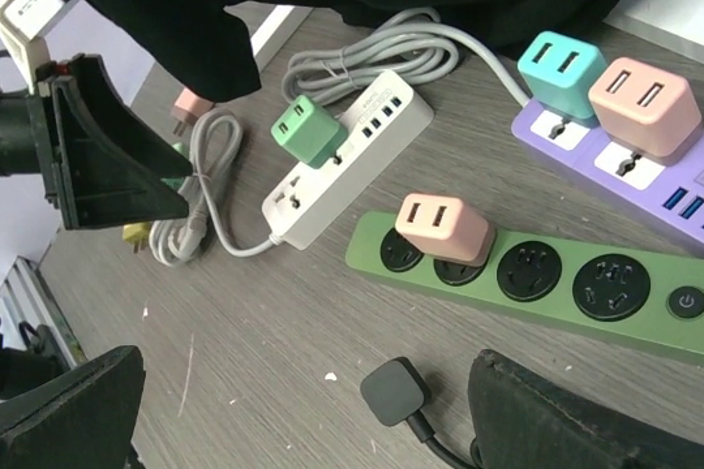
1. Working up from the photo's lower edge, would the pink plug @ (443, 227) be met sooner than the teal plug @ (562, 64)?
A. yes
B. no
A
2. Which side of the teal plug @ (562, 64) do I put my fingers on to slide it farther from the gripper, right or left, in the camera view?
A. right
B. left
B
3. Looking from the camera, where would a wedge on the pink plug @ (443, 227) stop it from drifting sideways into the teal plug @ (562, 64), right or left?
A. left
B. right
B
